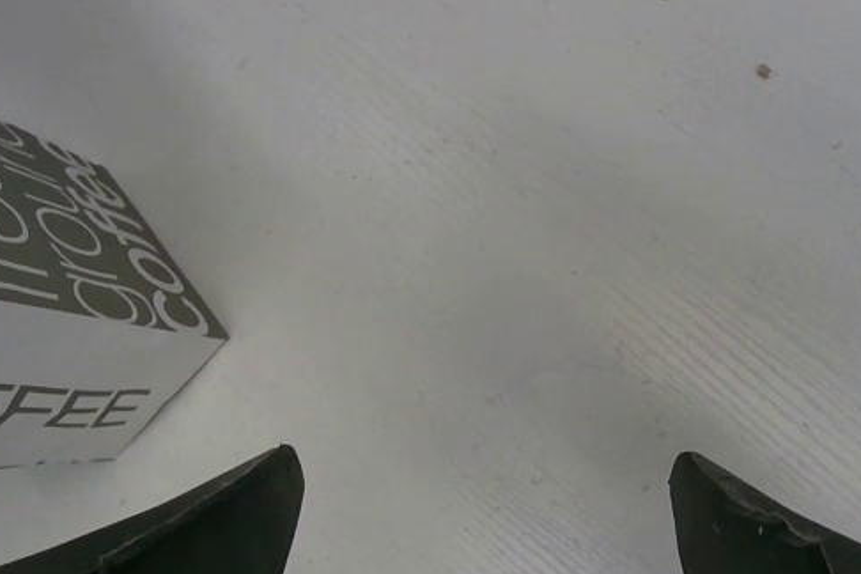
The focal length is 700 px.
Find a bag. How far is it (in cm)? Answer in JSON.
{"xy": [54, 344], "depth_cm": 25.8}
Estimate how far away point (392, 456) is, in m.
0.321
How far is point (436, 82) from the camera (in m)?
0.325
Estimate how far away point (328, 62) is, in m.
0.340
